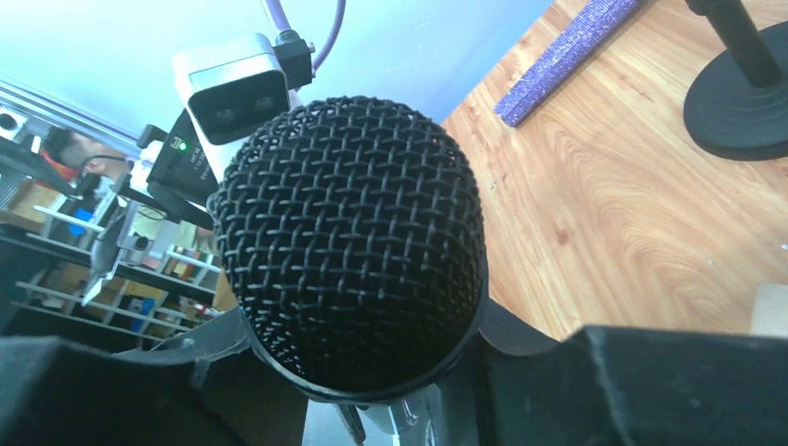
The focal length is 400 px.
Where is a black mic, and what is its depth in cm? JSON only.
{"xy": [346, 208], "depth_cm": 7.3}
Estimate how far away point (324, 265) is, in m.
0.07
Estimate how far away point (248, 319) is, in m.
0.08
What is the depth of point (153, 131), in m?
0.50
